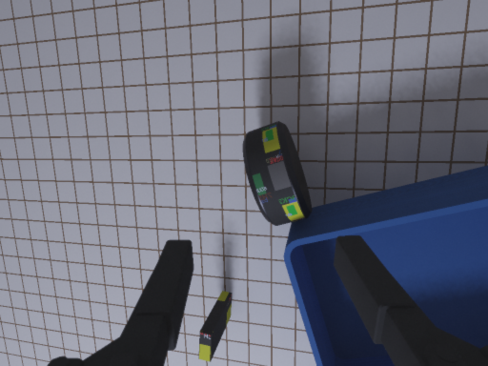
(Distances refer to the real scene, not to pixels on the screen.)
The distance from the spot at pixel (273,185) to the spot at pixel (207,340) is 6.4 inches.
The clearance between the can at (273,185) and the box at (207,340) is 4.5 inches.
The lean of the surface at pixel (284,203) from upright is 65 deg.
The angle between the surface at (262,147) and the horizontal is 39 deg.
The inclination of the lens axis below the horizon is 73 deg.
